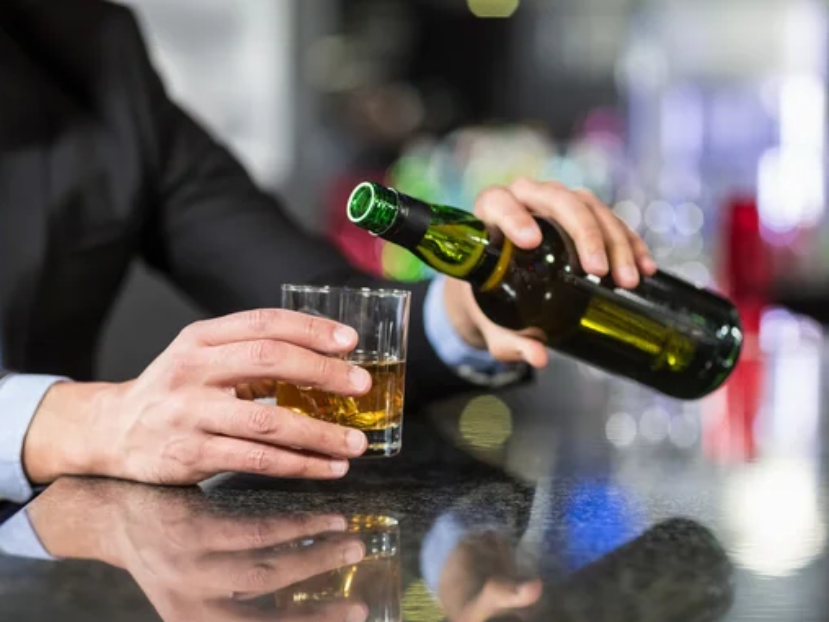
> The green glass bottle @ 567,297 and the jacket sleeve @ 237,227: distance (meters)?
0.482 m
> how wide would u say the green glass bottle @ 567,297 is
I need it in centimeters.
5.8 cm
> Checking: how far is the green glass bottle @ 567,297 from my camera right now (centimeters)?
130.7 cm
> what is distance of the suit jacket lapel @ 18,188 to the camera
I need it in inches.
64.3 in
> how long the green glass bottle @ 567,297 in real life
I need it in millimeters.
238 mm
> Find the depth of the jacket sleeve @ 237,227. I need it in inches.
68.4 in
